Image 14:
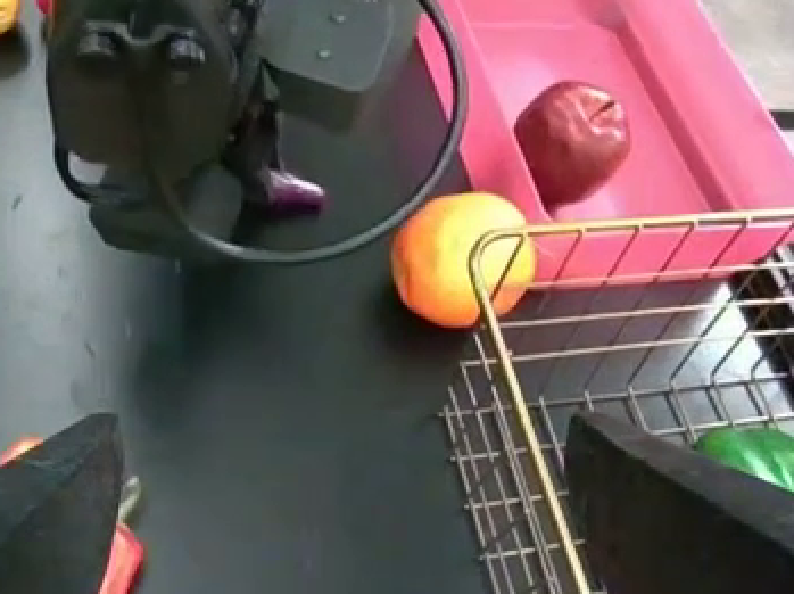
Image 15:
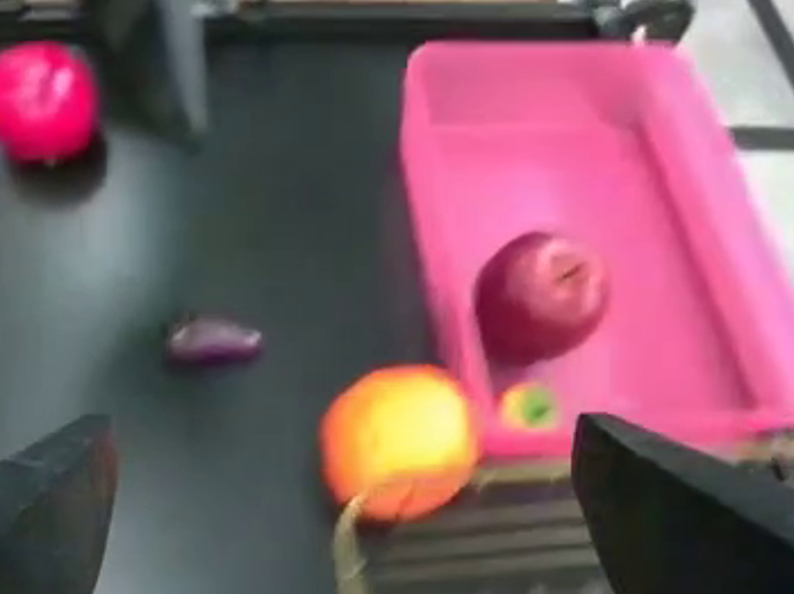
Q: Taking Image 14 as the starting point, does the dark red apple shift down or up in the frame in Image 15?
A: down
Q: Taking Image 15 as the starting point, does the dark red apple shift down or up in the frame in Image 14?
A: up
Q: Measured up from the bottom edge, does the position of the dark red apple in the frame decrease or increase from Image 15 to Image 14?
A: increase
